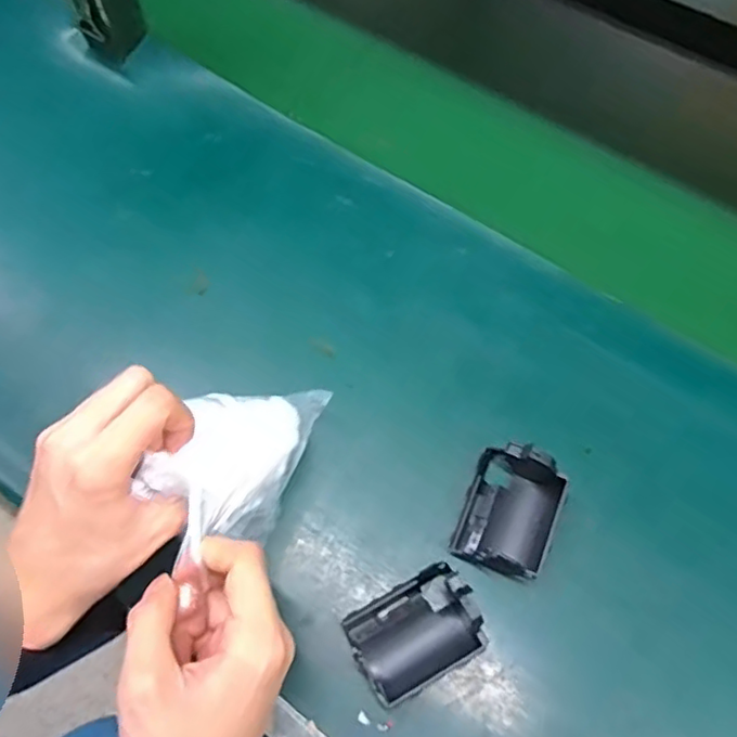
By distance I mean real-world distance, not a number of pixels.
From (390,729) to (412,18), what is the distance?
109.2 cm

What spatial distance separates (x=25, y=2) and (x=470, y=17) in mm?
721

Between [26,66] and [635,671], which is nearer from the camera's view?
[635,671]

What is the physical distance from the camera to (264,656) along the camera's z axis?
301 millimetres

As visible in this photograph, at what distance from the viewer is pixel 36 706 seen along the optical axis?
3.373ft

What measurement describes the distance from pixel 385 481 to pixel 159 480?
15.2 cm

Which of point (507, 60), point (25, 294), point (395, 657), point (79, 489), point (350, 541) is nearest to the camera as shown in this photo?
point (79, 489)

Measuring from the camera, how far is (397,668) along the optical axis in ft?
1.210

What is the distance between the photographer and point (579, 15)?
1077 mm

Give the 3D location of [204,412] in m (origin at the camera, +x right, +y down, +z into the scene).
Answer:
(-0.095, 0.026, 0.386)

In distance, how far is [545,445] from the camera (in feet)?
1.402

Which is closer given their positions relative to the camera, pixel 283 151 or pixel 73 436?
pixel 73 436

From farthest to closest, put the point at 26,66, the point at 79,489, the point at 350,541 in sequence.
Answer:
the point at 26,66 → the point at 350,541 → the point at 79,489

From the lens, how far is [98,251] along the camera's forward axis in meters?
0.516

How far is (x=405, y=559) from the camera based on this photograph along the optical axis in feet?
1.326

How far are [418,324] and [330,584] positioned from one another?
188 millimetres

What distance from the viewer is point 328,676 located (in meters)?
0.378

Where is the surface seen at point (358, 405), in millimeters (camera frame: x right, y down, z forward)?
(-7, 25, 452)

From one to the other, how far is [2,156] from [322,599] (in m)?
0.454

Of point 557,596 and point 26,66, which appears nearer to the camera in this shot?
point 557,596

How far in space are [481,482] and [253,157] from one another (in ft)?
1.031

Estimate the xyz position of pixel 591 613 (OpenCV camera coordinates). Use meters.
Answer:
(0.131, 0.145, 0.391)

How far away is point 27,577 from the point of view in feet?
1.071
